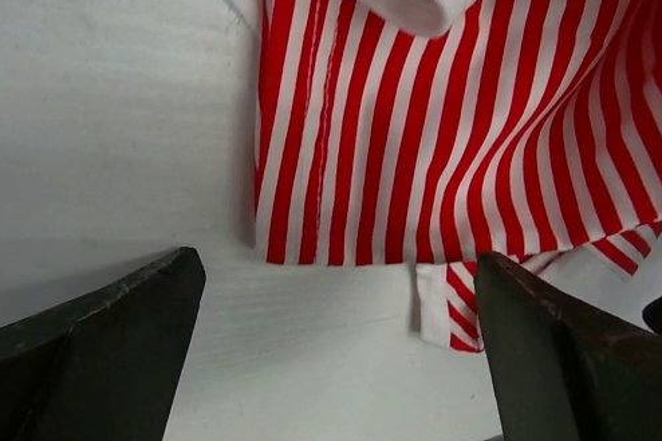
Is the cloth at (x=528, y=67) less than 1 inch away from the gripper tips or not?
No
